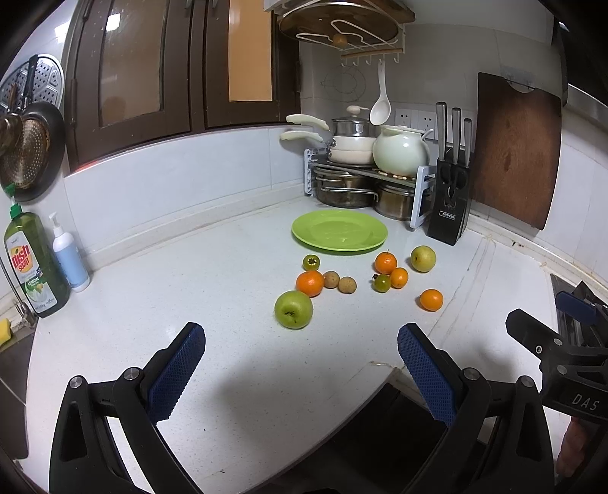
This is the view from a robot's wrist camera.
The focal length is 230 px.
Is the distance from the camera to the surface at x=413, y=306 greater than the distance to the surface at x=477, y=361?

Yes

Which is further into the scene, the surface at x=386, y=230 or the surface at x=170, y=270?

In this photo, of the surface at x=386, y=230 and the surface at x=170, y=270, the more distant one is the surface at x=386, y=230.

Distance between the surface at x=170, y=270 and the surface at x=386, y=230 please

The distance of the surface at x=170, y=270 from the surface at x=386, y=230 is about 0.477 m.

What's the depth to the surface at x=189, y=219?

Relative to the camera, the surface at x=189, y=219 sits at a depth of 0.563 m.

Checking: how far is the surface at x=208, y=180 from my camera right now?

From the viewpoint of this photo, the surface at x=208, y=180 is 0.570 m away.

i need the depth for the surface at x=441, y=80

The distance from the camera to the surface at x=441, y=80 is 0.447 m.

